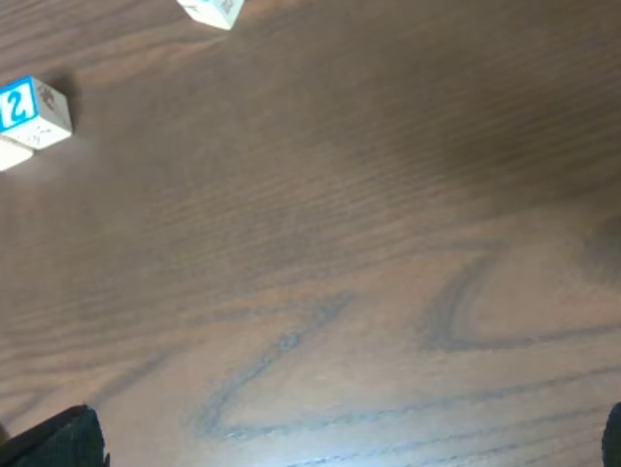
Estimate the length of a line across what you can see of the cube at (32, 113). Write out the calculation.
True size ~ 4.5 cm
Opposite edges: (26, 77), (38, 149)
Apparent size = sqrt((38 - 26)**2 + (149 - 77)**2) = 73 px
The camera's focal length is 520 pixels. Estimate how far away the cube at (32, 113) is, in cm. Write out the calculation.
Depth = focal length * true size / apparent size = 520 * 4.5 / 73 = 32.1 cm
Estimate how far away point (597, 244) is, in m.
0.261
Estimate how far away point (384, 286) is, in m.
0.281
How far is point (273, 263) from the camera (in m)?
0.296
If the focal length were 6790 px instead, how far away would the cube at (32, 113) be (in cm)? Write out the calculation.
Depth = focal length * true size / apparent size = 6790 * 4.5 / 73 = 418.6 cm
